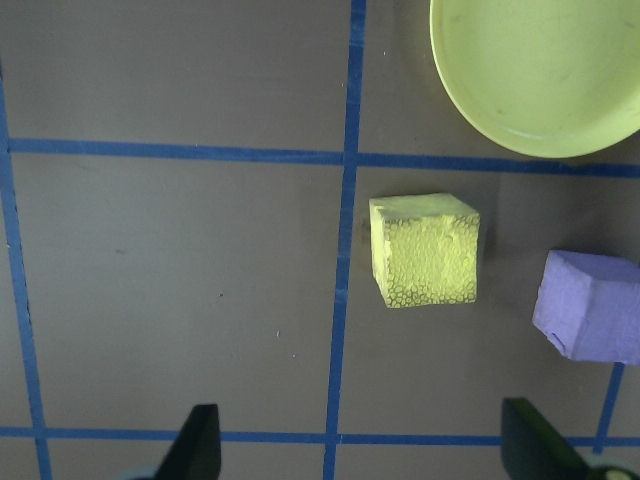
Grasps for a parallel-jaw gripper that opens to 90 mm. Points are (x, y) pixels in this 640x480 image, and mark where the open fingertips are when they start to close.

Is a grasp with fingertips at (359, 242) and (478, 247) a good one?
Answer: Yes

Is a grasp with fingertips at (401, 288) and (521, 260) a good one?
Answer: No

